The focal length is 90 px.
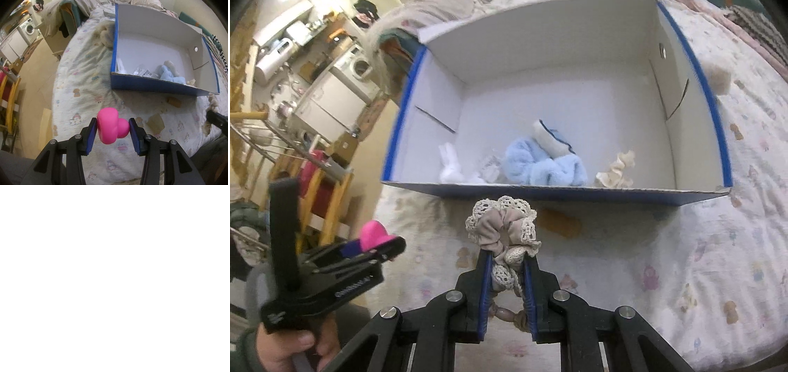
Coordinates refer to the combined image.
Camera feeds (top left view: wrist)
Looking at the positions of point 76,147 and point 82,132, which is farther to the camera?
point 82,132

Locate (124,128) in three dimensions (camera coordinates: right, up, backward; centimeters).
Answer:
(1.4, -3.7, -9.8)

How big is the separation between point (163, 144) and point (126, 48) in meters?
0.268

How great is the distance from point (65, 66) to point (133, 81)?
23.9cm

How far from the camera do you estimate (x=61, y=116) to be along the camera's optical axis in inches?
7.35

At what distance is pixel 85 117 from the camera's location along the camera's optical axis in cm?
19.5

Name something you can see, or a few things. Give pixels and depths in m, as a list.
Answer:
- pink toy (112, 126): 0.087 m

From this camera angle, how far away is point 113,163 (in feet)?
0.504

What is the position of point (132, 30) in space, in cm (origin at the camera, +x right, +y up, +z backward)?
(6.9, 23.3, -23.9)

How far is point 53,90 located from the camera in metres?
0.222

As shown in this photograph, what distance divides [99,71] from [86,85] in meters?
0.053

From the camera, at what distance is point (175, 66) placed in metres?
0.192

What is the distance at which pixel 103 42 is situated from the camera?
26.0 centimetres

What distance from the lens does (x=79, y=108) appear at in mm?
202

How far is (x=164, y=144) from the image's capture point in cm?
6.5

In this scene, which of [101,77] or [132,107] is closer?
[132,107]

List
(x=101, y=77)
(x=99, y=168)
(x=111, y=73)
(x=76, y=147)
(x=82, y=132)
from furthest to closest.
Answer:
(x=101, y=77) → (x=99, y=168) → (x=111, y=73) → (x=82, y=132) → (x=76, y=147)

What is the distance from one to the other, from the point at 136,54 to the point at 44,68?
4.017 ft
